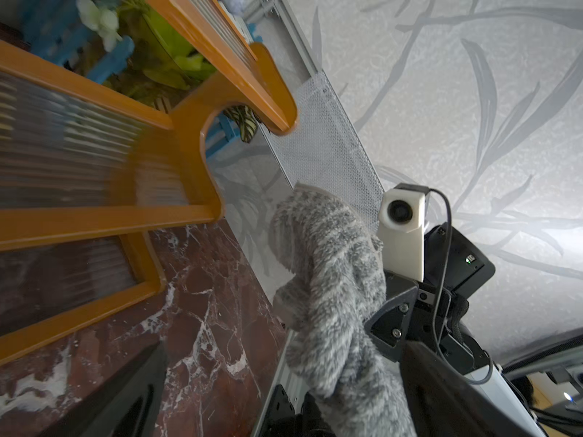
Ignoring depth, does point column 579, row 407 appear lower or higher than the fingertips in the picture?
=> lower
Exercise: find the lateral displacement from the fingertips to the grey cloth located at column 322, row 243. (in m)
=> right by 0.027 m
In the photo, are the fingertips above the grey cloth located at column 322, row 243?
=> no
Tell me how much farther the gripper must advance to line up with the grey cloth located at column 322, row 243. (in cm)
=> 8.2 cm
